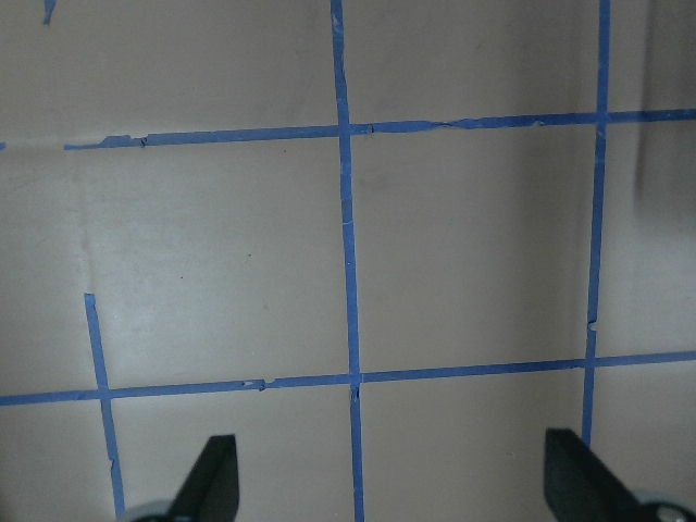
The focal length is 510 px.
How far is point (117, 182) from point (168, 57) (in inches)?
4.69

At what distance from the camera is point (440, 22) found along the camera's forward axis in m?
0.444

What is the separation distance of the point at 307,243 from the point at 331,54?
169mm

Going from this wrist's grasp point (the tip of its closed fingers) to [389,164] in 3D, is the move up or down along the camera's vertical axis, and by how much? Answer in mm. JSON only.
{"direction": "up", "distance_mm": 146}

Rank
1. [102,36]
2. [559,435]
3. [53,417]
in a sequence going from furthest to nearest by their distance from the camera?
[53,417], [102,36], [559,435]

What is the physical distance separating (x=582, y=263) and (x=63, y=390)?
519 millimetres

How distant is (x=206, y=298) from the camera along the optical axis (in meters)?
0.481

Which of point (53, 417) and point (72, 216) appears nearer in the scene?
point (72, 216)

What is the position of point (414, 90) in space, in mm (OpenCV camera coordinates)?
(58, -153, 454)

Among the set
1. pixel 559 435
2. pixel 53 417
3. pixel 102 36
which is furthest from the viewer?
pixel 53 417

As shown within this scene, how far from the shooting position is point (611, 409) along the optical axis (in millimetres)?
523

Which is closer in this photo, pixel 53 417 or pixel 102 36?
pixel 102 36

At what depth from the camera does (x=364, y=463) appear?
1.711 ft

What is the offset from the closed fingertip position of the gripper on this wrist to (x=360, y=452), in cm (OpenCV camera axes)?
(-0.1, 13.9, 35.9)

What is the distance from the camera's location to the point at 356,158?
0.463 m

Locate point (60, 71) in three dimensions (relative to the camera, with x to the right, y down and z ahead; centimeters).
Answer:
(-25.2, -16.5, 43.7)

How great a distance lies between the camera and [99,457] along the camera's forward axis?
507 millimetres

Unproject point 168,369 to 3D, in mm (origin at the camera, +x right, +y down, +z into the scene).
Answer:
(-177, 105, 493)

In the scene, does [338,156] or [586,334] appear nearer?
[338,156]

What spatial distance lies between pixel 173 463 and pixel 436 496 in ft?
0.899

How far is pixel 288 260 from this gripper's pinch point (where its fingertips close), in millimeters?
330

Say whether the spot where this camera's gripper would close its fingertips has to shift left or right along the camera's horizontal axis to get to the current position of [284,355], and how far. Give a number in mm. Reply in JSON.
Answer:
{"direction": "left", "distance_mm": 76}

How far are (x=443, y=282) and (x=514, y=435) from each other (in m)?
0.183

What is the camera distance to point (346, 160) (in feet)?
1.518

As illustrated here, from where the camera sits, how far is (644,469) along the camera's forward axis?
53.8 centimetres

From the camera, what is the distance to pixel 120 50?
0.436 m

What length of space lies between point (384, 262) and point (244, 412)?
20.5 cm
